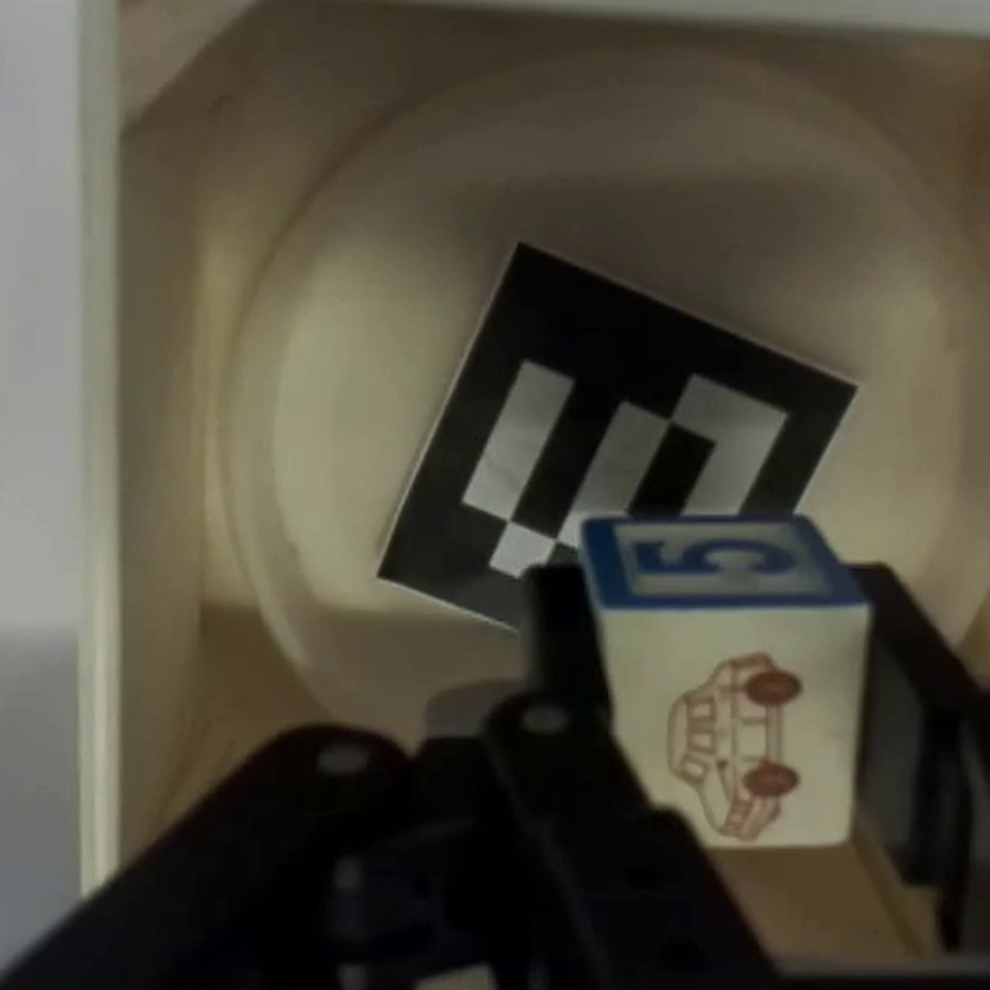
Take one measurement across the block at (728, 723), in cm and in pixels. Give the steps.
Real size ≈ 3.9 cm
Edges: (724, 517), (731, 846)
Size in the image = sqrt((731 - 724)^2 + (846 - 517)^2) = 329 px
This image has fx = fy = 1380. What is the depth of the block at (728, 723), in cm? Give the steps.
Depth = focal length * real size / size in the image = 1380 * 3.9 / 329 = 16.4 cm
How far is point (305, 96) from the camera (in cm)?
19.2
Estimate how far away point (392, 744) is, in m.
0.123
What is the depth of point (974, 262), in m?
0.201
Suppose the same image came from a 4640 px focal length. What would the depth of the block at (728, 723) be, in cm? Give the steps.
Depth = focal length * real size / size in the image = 4640 * 3.9 / 329 = 55.0 cm
